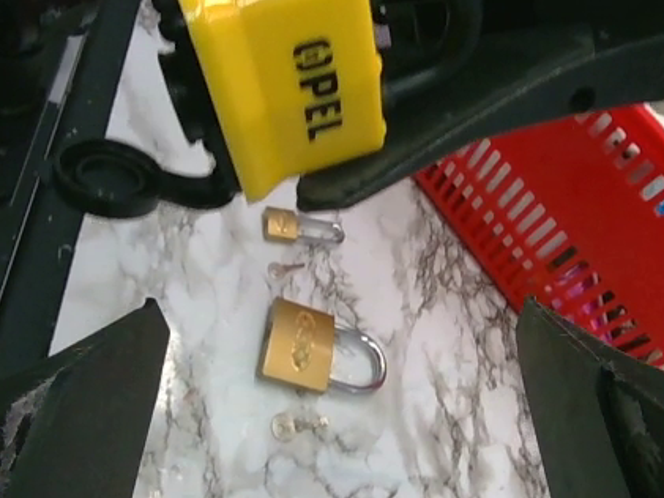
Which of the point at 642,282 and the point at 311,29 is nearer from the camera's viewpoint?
the point at 311,29

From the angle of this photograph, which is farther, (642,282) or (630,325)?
(630,325)

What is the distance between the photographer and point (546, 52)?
155 millimetres

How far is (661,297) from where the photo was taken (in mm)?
469

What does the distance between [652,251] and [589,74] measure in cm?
35.6

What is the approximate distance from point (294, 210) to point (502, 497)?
294mm

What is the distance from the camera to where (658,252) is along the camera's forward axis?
1.500 ft

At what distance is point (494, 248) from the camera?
0.590m

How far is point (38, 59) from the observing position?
1.488ft

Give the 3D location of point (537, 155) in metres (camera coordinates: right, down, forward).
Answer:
(0.173, -0.079, 0.512)

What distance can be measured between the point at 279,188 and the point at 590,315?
29.7 centimetres

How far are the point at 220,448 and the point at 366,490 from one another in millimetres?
109

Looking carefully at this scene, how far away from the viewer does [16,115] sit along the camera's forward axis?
47.8cm

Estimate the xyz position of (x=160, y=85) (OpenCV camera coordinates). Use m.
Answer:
(-0.156, -0.149, 0.569)

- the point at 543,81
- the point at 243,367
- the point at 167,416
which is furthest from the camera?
the point at 243,367

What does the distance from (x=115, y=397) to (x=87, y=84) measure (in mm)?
478

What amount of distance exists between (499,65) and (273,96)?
67 mm

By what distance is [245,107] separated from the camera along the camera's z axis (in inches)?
4.64

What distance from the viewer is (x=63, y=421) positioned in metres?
0.103

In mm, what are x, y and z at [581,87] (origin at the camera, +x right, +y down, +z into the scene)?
(66, -43, 160)

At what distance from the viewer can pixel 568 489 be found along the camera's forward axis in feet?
0.369

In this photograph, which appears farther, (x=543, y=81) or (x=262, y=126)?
(x=543, y=81)

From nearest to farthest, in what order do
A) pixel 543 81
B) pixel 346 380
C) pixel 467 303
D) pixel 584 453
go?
pixel 584 453
pixel 543 81
pixel 346 380
pixel 467 303
